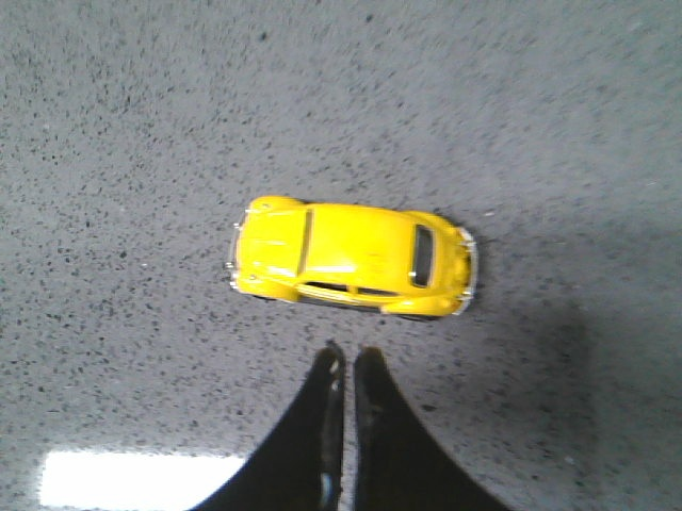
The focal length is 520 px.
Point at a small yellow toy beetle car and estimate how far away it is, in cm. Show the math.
Location: (406, 263)
Opposite edges: (346, 306), (360, 206)
Span in pixels = √((360 − 346)² + (306 − 206)²) = 101 px
Actual span ≈ 4.5 cm
Depth = focal length × actual span ÷ span in pixels = 520 × 4.5 ÷ 101 = 23.2 cm
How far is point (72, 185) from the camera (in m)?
0.280
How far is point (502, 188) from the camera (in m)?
0.252
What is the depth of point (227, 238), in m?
0.262
